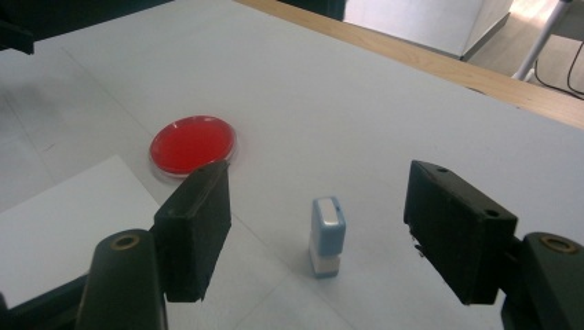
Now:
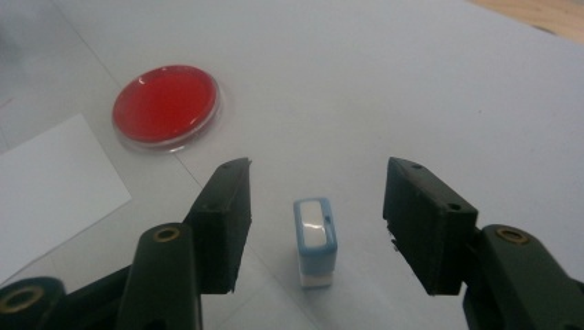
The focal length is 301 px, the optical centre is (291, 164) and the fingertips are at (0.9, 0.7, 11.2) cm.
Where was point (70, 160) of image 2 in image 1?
[112, 190]
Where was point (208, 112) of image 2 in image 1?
[230, 150]
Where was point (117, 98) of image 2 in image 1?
[153, 141]
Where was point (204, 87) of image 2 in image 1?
[225, 132]
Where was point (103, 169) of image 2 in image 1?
[141, 197]
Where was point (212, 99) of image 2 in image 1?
[231, 141]
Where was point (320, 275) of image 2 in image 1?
[331, 256]
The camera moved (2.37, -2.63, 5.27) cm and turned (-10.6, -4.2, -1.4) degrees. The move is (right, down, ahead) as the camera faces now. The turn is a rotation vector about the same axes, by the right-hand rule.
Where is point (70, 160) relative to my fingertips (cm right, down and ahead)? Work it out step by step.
Match in image 1: (112, 190)
Lens distortion: small
Without the rotation = (112, 190) rotated by (10.6, 4.2, 1.4) degrees = (140, 130)
Disparity in x = 140 − 70 = 70 px
Pixels from centre = 140 − 291 = -151 px
Depth = (focal length × move right − pixels from centre × move ahead) / disparity = (301 × 2.37 − (-151) × 5.27) / 70 = (713.37 − (-795.77)) / 70 = 1509.14 / 70 = 21.6 cm
Right of the camera = (x − centre x) × depth / focal length = (70 − 291) × 21.6 / 301 = -15.9 cm
Down from the camera = (y − centre y) × depth / focal length = (160 − 164) × 21.6 / 301 = -0.3 cm
From the fingertips = (right, down, depth) − fingertips = (-15.9, -0.3, 21.6) − (0.9, 0.7, 11.2) = (-16.8, -1.0, 10.4) cm
Would the fingertips close on that exact spot? no
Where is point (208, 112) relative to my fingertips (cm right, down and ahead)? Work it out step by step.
Match in image 1: (230, 150)
Lens distortion: small
Without the rotation = (230, 150) rotated by (10.6, 4.2, 1.4) degrees = (252, 92)
Disparity in x = 252 − 208 = 44 px
Pixels from centre = 252 − 291 = -39 px
Depth = (focal length × move right − pixels from centre × move ahead) / disparity = (301 × 2.37 − (-39) × 5.27) / 44 = (713.37 − (-205.53)) / 44 = 918.9 / 44 = 20.9 cm
Right of the camera = (x − centre x) × depth / focal length = (208 − 291) × 20.9 / 301 = -5.8 cm
Down from the camera = (y − centre y) × depth / focal length = (112 − 164) × 20.9 / 301 = -3.6 cm
From the fingertips = (right, down, depth) − fingertips = (-5.8, -3.6, 20.9) − (0.9, 0.7, 11.2) = (-6.7, -4.3, 9.7) cm
Would the fingertips close on that exact spot? no
